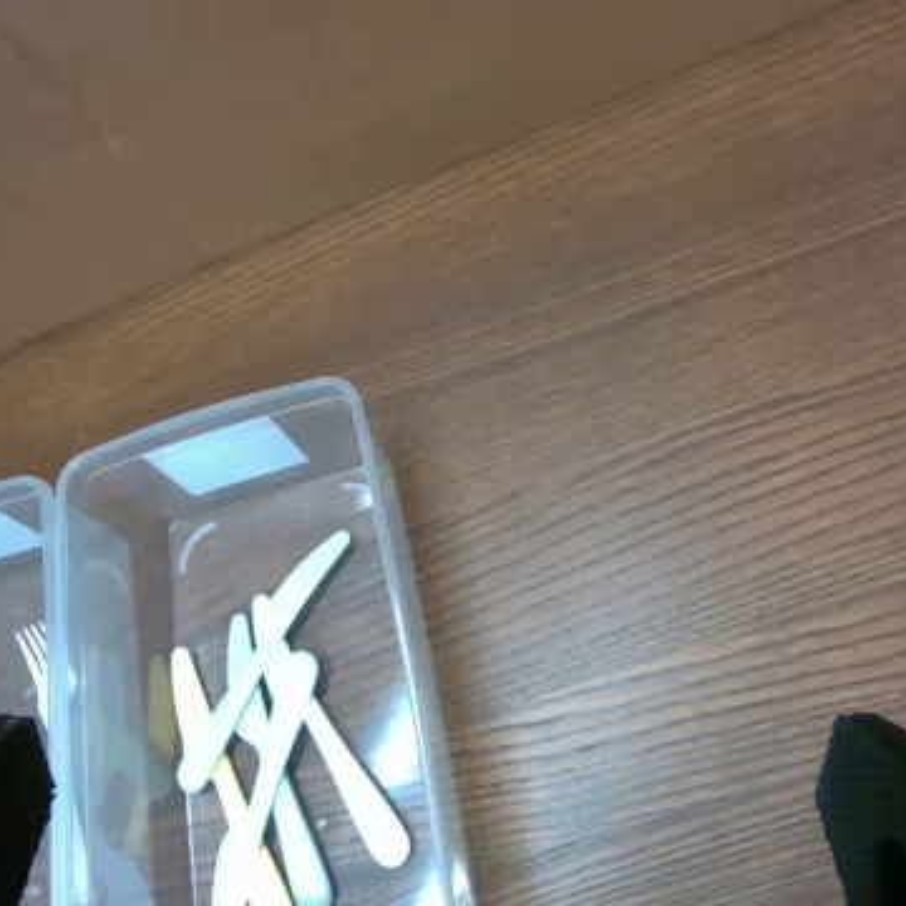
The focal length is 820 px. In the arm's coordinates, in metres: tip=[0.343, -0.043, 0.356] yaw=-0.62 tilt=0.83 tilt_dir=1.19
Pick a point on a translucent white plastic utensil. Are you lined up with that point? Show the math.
Translucent white plastic utensil: pixel (298, 846)
Spot straight below the gripper: (599, 762)
Error right in the picture ≈ -0.164 m
Error up in the picture ≈ -0.044 m
Picture right, in the arm's axes = (cos(yaw), sin(yaw)) = (cos(-0.62), sin(-0.62)) = (0.814, -0.581)
Picture up, in the arm's axes = (-sin(yaw), cos(yaw)) = (0.581, 0.814)
Move = error right × picture right + error up × picture up = -0.164 × (0.814, -0.581) + (-0.044) × (0.581, 0.814) = (-0.159, 0.059) m
New position = tip + move = (0.343, -0.043) + (-0.159, 0.059) = (0.184, 0.016) m
Length of the move = √((-0.159)² + 0.059²) = 0.170 m
Lined up (within 0.02 m)? 0.170 ≥ 0.02, so no
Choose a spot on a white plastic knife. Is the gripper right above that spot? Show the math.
White plastic knife: pixel (310, 575)
Spot straight below the gripper: (599, 762)
Error right in the picture ≈ -0.165 m
Error up in the picture ≈ 0.106 m
Picture right, in the arm's axes = (cos(yaw), sin(yaw)) = (cos(-0.62), sin(-0.62)) = (0.814, -0.581)
Picture up, in the arm's axes = (-sin(yaw), cos(yaw)) = (0.581, 0.814)
Move = error right × picture right + error up × picture up = -0.165 × (0.814, -0.581) + 0.106 × (0.581, 0.814) = (-0.073, 0.182) m
New position = tip + move = (0.343, -0.043) + (-0.073, 0.182) = (0.270, 0.139) m
Length of the move = √((-0.073)² + 0.182²) = 0.196 m
Lined up (within 0.02 m)? 0.196 ≥ 0.02, so no
